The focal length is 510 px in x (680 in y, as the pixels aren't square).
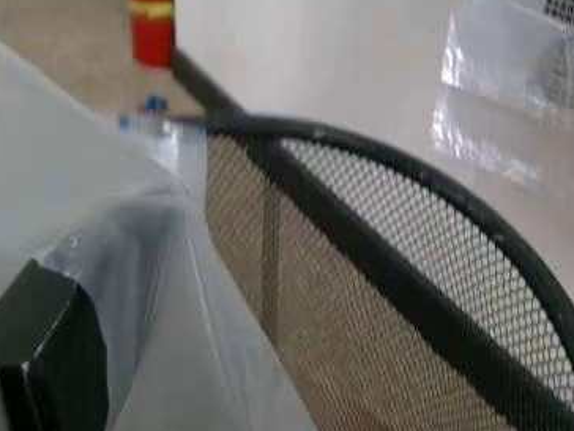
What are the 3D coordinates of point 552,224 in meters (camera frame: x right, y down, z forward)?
(0.204, 0.006, 0.373)

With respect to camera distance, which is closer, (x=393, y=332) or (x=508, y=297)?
(x=508, y=297)

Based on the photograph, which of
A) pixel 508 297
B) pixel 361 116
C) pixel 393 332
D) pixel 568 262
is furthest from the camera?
pixel 361 116

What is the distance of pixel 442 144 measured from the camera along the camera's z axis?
1.283 feet

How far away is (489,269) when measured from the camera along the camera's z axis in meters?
0.192

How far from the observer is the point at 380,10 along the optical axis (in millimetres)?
493

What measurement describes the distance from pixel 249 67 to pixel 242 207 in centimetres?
49.4

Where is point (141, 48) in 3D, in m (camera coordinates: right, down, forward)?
(-0.271, -0.237, 0.987)

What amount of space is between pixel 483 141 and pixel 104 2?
113.3 centimetres

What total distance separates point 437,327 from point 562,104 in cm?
18.4

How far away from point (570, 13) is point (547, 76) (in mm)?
34

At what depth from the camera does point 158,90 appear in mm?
964

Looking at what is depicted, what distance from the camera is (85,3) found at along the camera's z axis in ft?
4.142

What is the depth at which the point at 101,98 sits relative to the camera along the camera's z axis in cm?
93.8

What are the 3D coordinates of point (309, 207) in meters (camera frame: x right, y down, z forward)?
(0.012, -0.003, 0.249)

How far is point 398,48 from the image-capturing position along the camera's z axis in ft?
1.594

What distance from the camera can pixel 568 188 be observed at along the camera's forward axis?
1.125ft

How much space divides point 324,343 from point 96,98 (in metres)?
0.782

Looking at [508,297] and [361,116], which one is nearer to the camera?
[508,297]

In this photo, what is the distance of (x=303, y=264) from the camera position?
259 mm

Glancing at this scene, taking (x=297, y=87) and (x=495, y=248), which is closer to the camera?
(x=495, y=248)

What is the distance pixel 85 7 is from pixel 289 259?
1.152 meters

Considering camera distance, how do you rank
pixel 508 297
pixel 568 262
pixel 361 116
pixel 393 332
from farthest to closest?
pixel 361 116 → pixel 568 262 → pixel 393 332 → pixel 508 297
